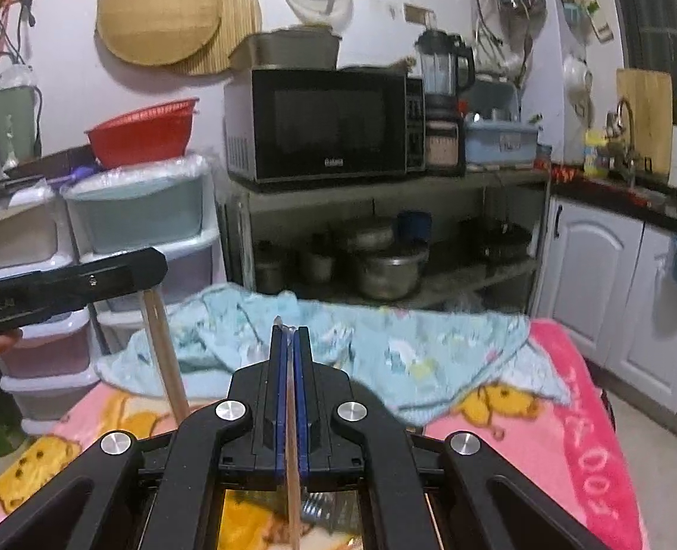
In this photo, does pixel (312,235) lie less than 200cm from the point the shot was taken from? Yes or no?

yes

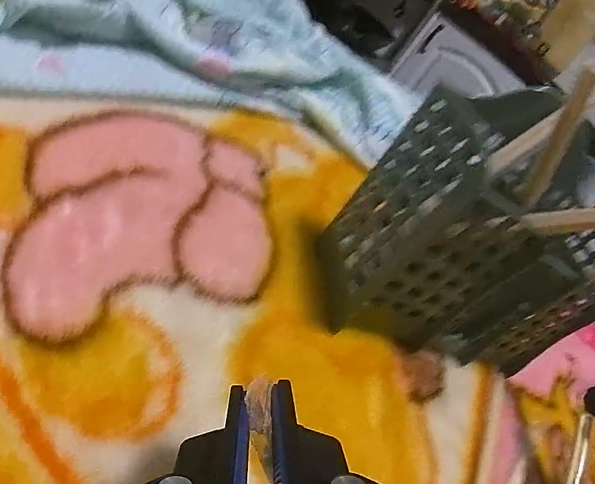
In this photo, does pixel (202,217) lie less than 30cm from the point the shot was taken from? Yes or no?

yes

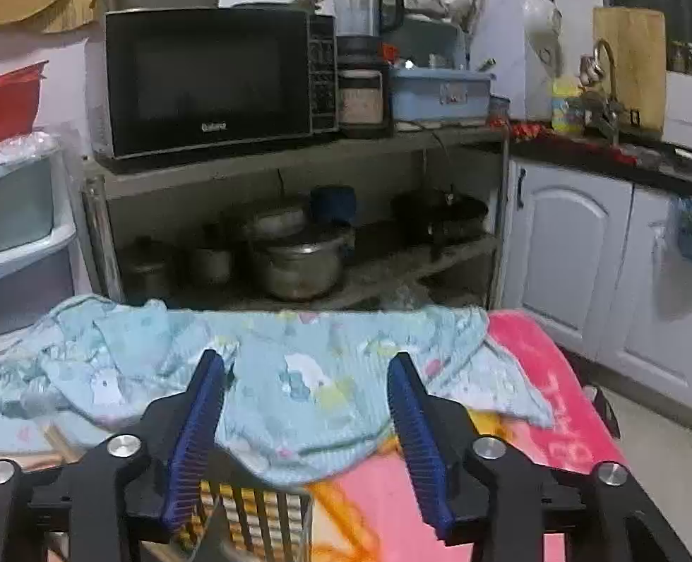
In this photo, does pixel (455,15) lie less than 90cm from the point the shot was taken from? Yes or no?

no

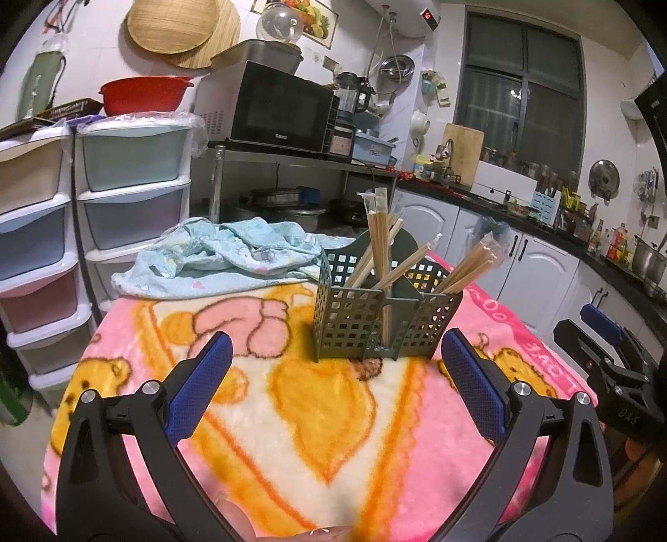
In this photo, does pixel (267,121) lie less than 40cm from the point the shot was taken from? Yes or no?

no

